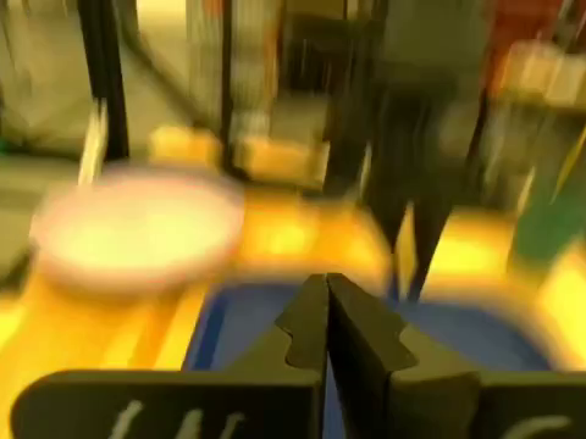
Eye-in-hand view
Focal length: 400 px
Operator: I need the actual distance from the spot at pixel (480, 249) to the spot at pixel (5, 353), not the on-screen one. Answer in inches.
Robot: Looks like 20.9 inches.
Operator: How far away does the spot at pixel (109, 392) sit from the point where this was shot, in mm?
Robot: 34 millimeters.
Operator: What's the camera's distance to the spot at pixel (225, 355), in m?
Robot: Around 0.346 meters.
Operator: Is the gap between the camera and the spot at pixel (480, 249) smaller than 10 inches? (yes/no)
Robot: No
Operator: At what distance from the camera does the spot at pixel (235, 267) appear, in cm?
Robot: 44.5 centimeters.
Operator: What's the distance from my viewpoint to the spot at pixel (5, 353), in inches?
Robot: Maybe 12.8 inches.
